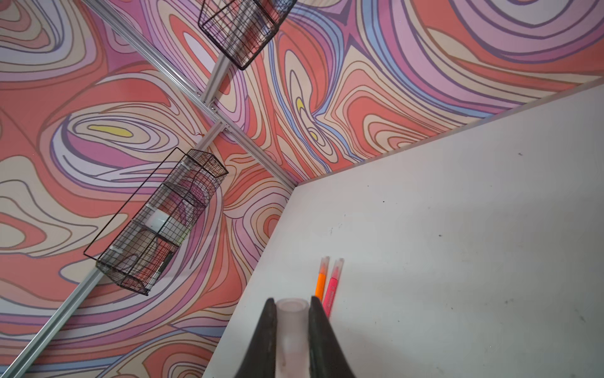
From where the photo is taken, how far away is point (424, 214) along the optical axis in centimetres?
37.9

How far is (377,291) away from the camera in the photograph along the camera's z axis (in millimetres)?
358

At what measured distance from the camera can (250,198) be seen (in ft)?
2.722

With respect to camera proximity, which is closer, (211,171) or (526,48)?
(526,48)

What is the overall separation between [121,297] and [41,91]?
541 millimetres

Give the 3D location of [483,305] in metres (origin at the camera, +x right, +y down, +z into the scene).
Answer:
(0.229, 0.130, 0.252)

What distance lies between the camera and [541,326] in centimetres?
21.2

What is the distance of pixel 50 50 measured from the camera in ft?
1.855

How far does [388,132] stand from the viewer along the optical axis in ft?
1.799

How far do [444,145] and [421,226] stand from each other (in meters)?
0.188

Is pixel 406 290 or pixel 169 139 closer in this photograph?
pixel 406 290

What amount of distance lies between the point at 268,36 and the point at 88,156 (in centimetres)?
56.9

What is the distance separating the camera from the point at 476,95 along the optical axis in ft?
1.328

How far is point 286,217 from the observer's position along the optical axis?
2.573ft

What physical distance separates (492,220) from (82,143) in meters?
0.909

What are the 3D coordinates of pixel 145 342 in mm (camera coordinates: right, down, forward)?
(-406, 397, 585)

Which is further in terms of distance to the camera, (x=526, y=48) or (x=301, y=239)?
(x=301, y=239)
